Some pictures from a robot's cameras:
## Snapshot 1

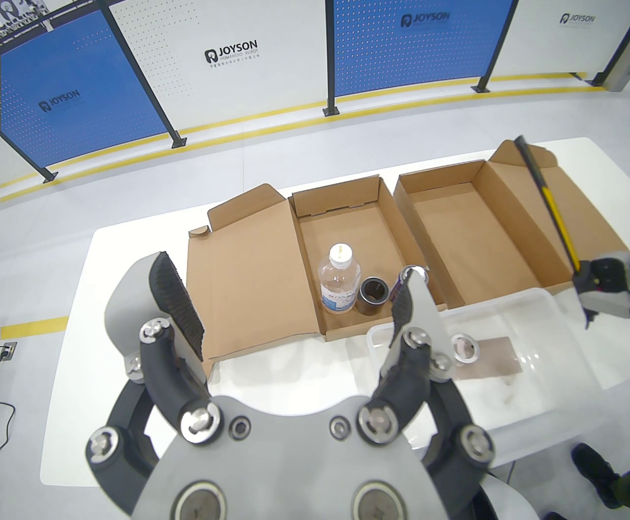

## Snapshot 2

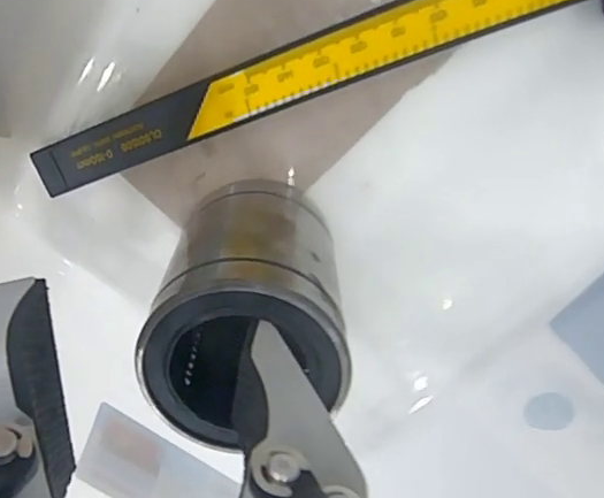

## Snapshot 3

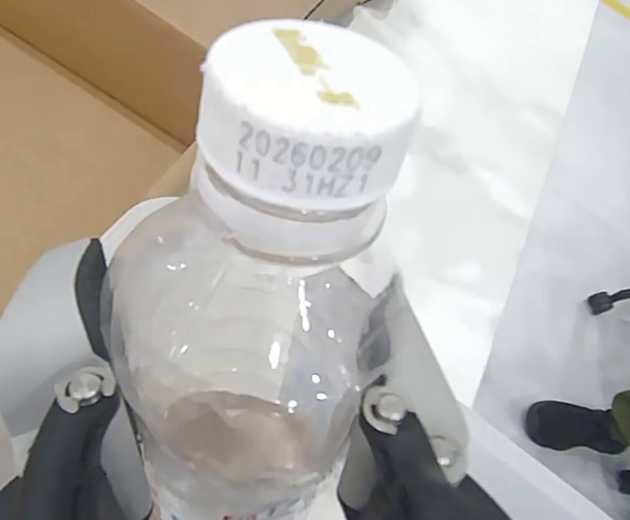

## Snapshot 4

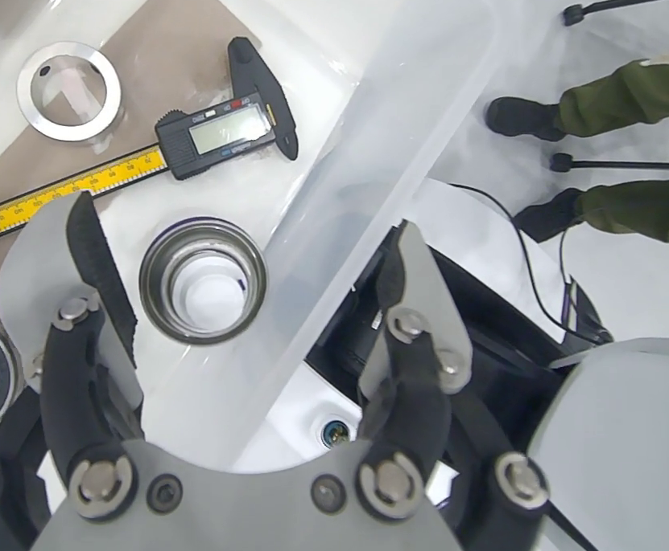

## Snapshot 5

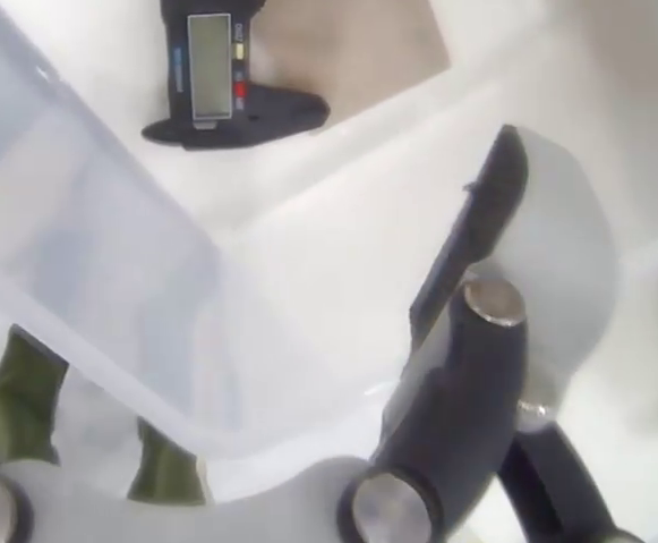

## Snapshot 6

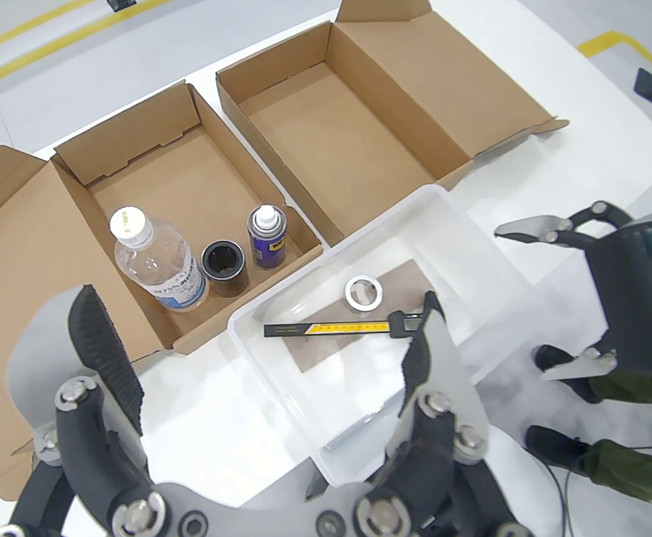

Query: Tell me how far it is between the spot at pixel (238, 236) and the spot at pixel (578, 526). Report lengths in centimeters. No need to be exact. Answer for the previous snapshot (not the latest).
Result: 19
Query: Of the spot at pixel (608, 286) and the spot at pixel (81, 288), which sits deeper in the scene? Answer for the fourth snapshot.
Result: spot at pixel (608, 286)
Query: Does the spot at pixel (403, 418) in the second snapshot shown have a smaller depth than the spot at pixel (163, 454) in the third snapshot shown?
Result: no
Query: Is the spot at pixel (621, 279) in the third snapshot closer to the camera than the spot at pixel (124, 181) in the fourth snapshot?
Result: no
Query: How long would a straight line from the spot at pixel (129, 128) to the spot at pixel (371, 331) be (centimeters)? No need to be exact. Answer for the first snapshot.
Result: 276
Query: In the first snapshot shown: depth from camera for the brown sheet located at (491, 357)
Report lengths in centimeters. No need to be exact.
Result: 39
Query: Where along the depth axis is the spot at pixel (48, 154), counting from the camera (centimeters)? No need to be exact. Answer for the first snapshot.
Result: 209
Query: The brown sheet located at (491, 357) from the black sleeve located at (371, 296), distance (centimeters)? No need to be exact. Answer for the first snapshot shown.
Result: 23
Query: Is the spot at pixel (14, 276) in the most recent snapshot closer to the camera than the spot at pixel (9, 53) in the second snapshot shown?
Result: no
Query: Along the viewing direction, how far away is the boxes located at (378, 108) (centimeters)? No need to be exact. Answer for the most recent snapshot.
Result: 55
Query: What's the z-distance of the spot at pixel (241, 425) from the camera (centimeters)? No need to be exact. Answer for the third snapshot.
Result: 9
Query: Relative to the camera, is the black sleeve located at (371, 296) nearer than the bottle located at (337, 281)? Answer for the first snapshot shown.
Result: no
